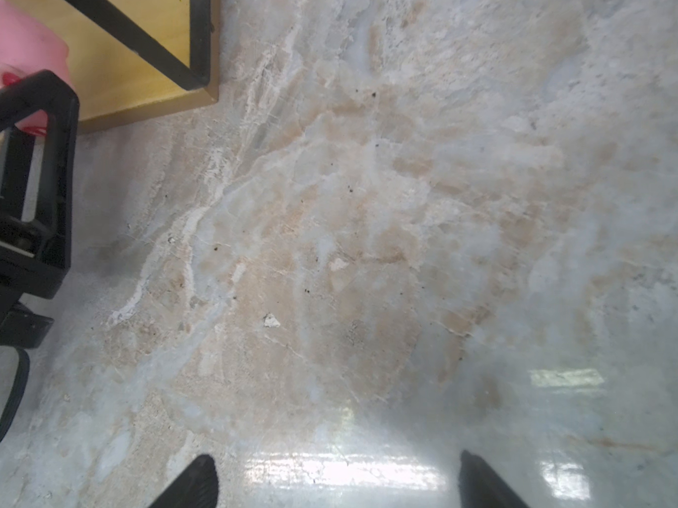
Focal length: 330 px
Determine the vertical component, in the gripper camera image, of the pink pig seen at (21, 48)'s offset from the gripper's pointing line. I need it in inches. up: 4.2
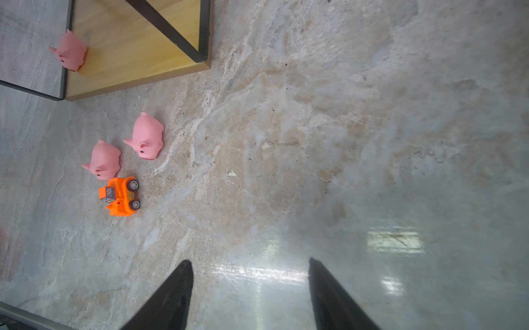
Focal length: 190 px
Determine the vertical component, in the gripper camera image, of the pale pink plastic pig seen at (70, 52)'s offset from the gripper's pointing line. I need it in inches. up: 4.1
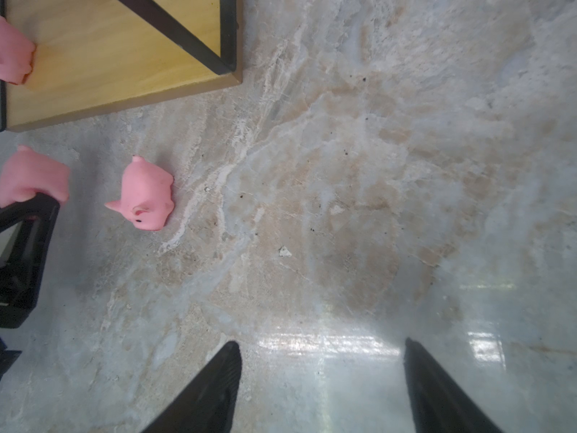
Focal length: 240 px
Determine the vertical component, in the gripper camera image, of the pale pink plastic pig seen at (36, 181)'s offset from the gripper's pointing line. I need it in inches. up: 1.2
